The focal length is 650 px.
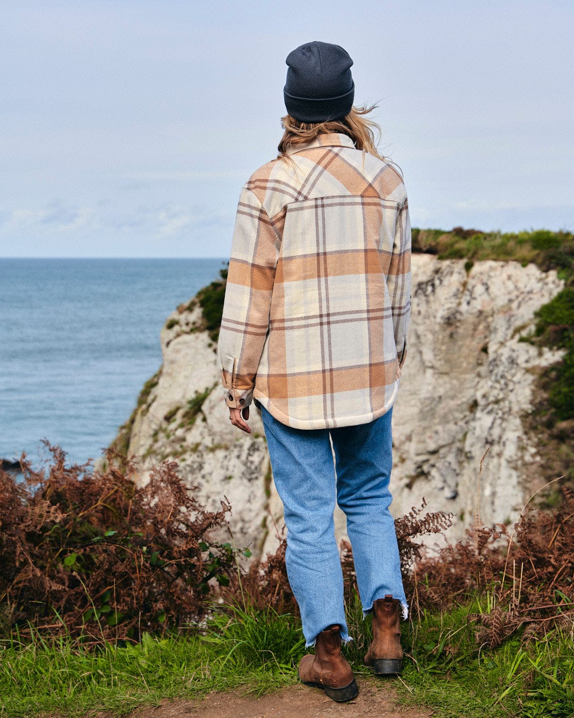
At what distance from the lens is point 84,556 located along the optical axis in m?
3.73

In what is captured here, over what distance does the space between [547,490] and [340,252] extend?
778 cm

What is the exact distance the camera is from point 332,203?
2596mm

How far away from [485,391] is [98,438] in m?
21.2

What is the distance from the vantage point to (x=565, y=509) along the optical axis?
3590 millimetres

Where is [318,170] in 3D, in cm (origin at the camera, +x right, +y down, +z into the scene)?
(13, -76, 262)

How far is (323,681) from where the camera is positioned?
8.72 feet

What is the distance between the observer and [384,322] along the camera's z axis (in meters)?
2.73

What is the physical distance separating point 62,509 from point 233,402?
1770mm

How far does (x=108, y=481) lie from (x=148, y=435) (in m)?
9.23

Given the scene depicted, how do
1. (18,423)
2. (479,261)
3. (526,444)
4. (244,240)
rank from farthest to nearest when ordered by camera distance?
(18,423), (479,261), (526,444), (244,240)

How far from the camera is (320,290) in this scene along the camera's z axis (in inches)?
103

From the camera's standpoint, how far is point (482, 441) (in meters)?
10.7

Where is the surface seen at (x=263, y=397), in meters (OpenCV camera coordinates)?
(-0.10, 0.16, 2.72)

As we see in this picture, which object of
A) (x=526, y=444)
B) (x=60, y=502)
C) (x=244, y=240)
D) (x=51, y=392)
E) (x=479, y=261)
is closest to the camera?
(x=244, y=240)

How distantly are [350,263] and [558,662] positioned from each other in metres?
1.86

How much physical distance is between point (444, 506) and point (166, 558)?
8.10 meters

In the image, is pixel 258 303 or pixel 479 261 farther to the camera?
pixel 479 261

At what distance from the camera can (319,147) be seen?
269cm

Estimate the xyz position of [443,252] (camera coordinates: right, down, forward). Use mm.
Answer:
(3043, -2072, 12570)

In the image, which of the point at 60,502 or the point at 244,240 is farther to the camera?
the point at 60,502

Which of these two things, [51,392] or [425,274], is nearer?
[425,274]

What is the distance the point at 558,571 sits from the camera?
3.21 meters
